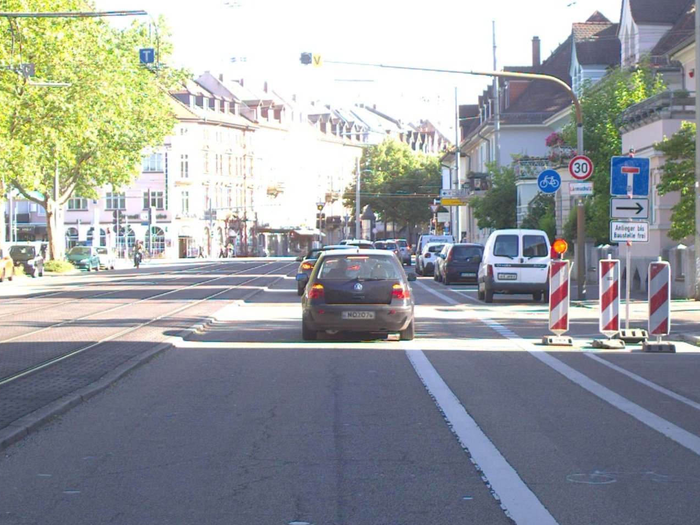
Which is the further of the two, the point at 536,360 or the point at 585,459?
the point at 536,360

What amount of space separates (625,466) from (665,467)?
28cm

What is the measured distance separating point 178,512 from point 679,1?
60.9 m

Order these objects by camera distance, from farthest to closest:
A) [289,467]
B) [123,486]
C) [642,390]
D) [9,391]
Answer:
1. [642,390]
2. [9,391]
3. [289,467]
4. [123,486]

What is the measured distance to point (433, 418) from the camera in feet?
53.6

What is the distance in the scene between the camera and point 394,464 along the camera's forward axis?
1293 cm

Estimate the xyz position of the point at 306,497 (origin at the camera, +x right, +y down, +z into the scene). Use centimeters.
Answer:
(-26, 139, 1121)

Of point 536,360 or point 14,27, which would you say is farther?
point 14,27

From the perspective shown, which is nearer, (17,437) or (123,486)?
(123,486)

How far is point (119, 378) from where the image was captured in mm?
19712

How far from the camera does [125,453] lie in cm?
1351

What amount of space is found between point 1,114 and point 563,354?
50.6 meters

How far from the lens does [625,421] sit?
1637 cm

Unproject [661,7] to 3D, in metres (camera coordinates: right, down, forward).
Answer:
(11.42, -9.27, 68.71)

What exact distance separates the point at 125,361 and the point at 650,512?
39.9 feet

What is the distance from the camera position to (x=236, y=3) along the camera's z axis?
42.7 metres

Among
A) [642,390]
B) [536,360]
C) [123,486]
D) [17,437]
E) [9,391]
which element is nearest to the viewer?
[123,486]

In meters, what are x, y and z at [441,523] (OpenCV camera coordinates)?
(0.50, 1.41, 10.21)

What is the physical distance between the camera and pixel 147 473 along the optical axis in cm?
1237

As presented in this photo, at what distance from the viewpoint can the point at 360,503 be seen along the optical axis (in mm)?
10949

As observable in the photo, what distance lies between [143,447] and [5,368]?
715 centimetres

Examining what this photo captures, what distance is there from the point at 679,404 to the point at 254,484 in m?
7.50

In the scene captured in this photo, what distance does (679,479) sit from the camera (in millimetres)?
12276
